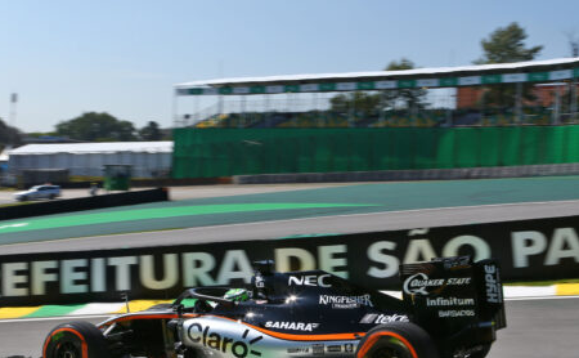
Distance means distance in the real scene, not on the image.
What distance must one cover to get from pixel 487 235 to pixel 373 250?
1.87 m

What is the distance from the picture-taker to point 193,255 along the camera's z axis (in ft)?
44.5

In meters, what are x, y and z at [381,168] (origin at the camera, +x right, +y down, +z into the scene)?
(5.84, -0.69, 48.19)

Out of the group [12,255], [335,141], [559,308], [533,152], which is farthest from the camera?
[335,141]

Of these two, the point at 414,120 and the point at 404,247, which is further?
the point at 414,120

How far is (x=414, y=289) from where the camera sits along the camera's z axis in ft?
22.2

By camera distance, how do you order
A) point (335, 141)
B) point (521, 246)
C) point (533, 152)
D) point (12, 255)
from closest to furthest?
point (521, 246), point (12, 255), point (533, 152), point (335, 141)

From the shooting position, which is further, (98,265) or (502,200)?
(502,200)

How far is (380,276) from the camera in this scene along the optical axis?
12568 millimetres

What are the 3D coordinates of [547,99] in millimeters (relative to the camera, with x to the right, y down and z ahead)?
(15783, -4846, 46300)

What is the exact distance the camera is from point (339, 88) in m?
54.3

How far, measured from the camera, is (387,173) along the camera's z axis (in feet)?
146

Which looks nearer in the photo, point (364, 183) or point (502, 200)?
point (502, 200)

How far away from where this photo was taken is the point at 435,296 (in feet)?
21.8

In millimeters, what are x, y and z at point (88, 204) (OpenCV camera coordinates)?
(-8727, 1095, 33376)

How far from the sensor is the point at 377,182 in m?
44.2

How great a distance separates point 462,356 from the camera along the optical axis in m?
6.68

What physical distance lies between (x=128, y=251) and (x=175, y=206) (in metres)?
18.6

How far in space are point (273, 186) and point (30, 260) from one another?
31719mm

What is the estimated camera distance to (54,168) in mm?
74944

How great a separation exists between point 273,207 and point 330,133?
21.8m

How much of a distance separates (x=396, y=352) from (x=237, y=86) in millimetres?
51914

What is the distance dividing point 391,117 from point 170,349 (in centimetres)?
4255
